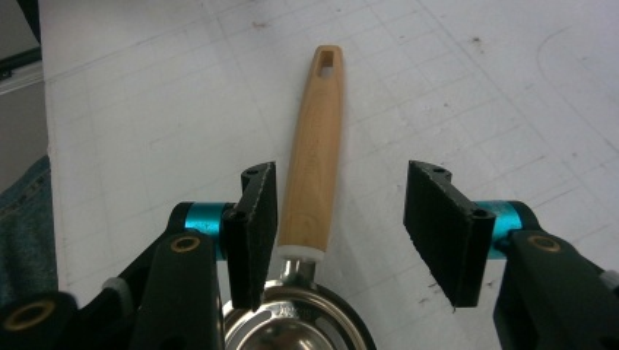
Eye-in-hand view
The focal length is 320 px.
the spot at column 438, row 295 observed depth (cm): 13.5
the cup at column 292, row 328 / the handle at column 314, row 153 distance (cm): 7.6
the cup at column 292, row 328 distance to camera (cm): 12.6
